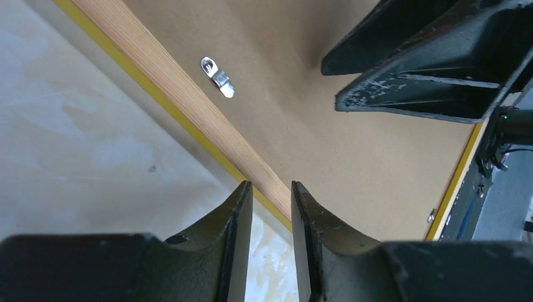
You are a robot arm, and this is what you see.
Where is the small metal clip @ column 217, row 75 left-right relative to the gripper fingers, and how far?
Left: 2.9 centimetres
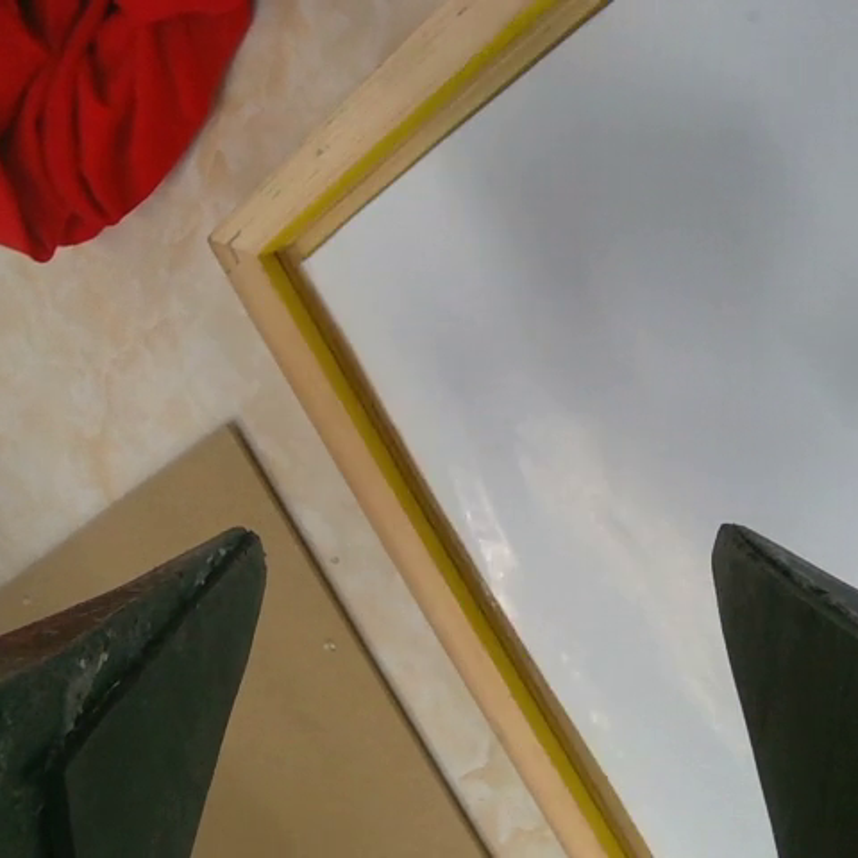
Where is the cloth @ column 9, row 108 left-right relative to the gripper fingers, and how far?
Left: 13.3 centimetres
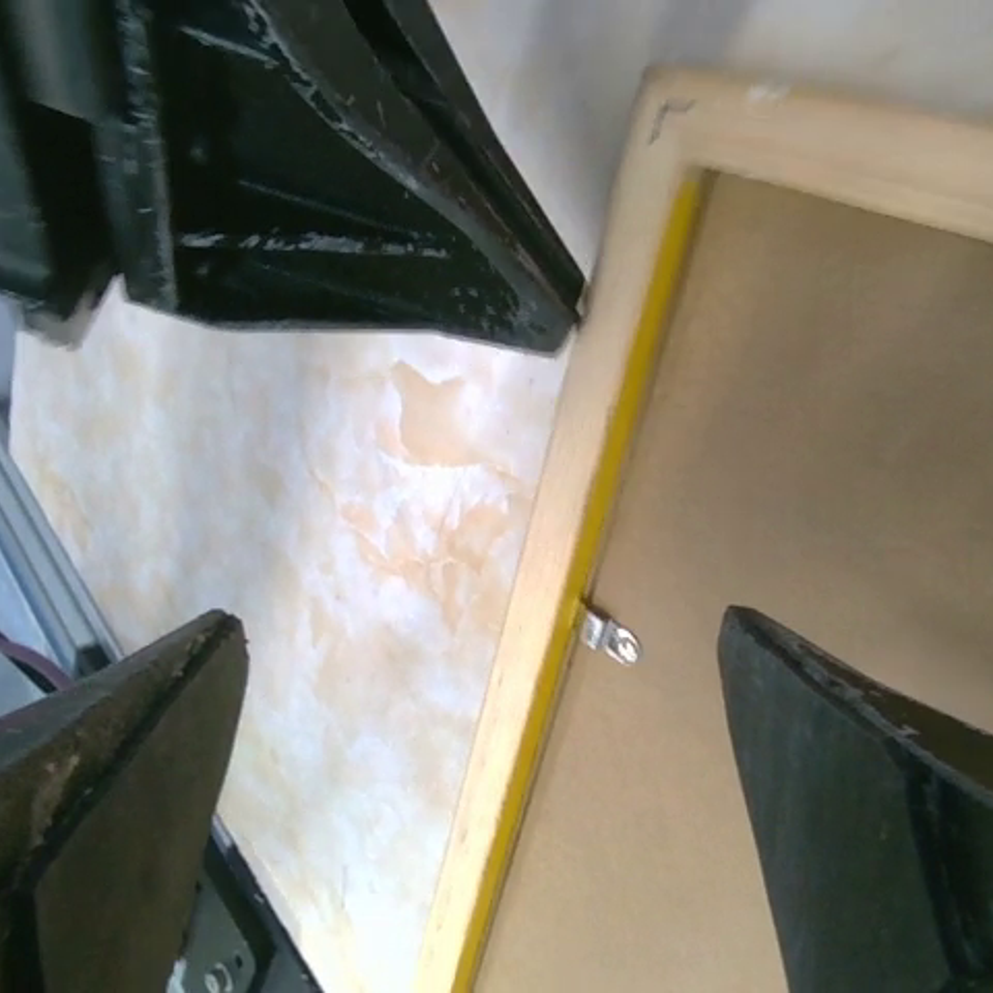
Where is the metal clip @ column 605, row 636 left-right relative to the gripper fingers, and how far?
Right: 2.7 centimetres
